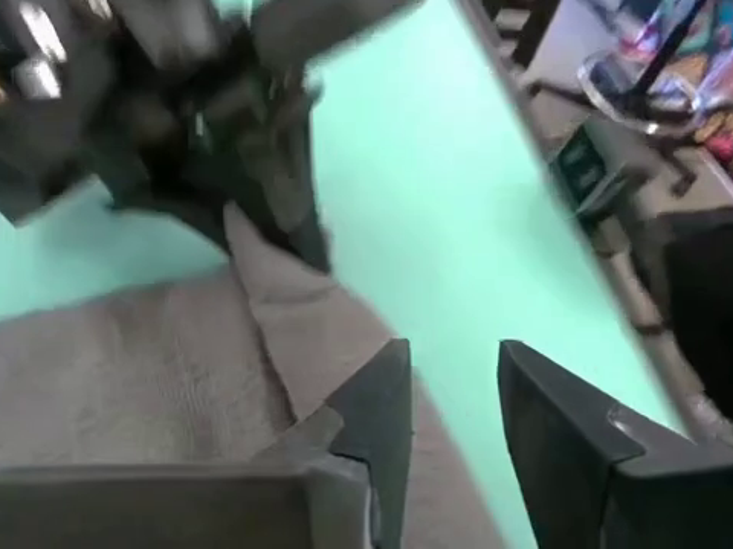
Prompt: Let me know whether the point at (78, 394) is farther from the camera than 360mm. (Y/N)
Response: N.

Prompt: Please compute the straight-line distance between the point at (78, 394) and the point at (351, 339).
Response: Looks like 109mm.

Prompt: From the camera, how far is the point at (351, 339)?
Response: The point at (351, 339) sits about 223mm away.

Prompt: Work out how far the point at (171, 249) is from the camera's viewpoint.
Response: Around 245mm.

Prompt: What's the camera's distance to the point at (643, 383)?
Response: Roughly 239mm from the viewpoint.

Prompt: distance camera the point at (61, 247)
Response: 237mm from the camera.

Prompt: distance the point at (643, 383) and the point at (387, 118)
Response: Around 225mm.

